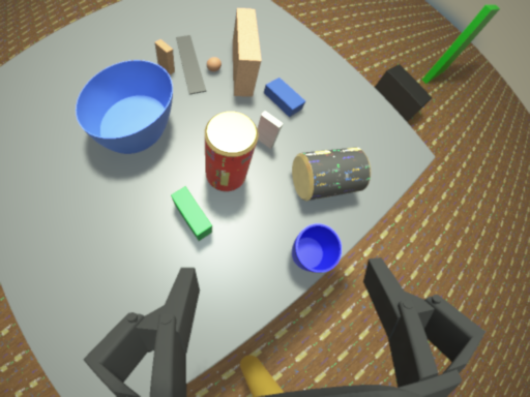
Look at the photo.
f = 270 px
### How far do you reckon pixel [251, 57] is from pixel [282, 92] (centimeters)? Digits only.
10

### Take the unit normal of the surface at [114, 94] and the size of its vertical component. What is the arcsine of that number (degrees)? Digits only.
18

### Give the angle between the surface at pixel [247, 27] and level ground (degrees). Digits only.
0

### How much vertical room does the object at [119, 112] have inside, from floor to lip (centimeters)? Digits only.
7

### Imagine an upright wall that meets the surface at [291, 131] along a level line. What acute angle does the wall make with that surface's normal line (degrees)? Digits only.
0

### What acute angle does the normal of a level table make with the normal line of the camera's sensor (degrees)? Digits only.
23

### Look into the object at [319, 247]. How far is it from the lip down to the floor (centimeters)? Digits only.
5

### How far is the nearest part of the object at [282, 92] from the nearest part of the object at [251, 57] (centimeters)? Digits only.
2

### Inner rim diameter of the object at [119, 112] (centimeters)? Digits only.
16

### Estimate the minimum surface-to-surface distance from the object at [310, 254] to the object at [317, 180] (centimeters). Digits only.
4

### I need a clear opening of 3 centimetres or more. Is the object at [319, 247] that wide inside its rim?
yes

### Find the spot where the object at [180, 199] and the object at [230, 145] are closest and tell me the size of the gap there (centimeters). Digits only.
4

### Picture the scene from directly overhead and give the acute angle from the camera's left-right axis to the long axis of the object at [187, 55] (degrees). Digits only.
71

